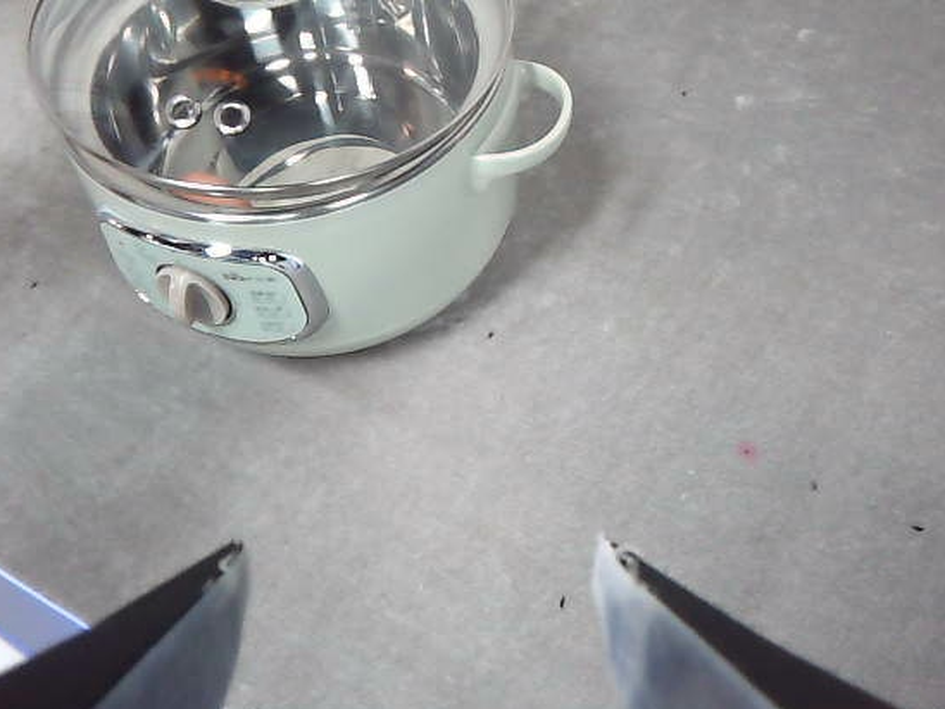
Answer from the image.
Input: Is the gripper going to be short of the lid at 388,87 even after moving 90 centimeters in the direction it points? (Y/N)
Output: N
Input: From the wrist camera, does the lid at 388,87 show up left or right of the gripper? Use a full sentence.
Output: Aligning the TCP with the lid at 388,87 requires a shift to the left.
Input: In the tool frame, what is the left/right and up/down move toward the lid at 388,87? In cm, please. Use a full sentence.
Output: To line the gripper up with the lid at 388,87 in its own frame, it should move 2.8 centimeters left and 8.5 centimeters up.
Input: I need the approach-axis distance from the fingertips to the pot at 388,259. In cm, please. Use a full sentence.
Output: To be level with the pot at 388,259, the gripper must still advance 27.1 centimeters.
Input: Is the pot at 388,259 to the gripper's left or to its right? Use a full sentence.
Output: Relative to my fingers, the pot at 388,259 is on my left.
